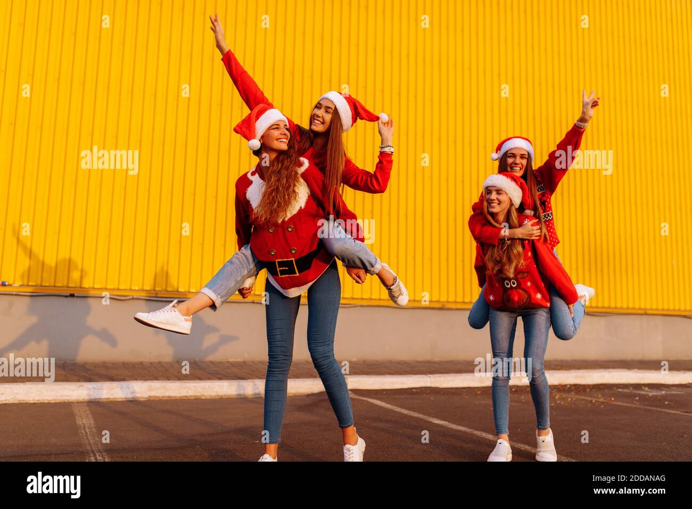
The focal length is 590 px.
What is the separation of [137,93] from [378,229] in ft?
15.0

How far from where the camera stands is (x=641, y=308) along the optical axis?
12.1m

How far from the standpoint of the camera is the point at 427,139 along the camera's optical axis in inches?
435

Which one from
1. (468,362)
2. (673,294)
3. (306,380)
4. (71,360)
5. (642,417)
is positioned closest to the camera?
(642,417)

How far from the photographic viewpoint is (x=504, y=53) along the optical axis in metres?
11.7

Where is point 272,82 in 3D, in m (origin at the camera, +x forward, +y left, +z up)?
(10.26, 1.27, 2.98)

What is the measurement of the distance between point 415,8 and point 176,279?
263 inches

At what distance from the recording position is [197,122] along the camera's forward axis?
9.78 metres

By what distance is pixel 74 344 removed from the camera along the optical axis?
28.8 feet

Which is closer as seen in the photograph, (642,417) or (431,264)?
(642,417)

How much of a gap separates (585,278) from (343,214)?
31.3 feet

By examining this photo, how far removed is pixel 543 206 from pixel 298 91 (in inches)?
274

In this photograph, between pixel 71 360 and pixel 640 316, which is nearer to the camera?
pixel 71 360

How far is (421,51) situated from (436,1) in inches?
42.4

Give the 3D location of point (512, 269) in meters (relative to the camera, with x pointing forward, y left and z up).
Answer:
(3.79, -1.06, -0.09)

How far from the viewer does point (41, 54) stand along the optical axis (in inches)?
361

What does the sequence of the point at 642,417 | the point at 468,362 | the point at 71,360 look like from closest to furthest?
the point at 642,417
the point at 71,360
the point at 468,362

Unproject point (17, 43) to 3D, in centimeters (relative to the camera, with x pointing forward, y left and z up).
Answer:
(909, 503, 322)

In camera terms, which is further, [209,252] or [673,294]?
[673,294]

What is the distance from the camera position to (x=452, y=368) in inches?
368

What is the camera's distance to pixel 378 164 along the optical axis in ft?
11.4

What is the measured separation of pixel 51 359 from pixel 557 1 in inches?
453

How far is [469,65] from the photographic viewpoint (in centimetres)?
1147
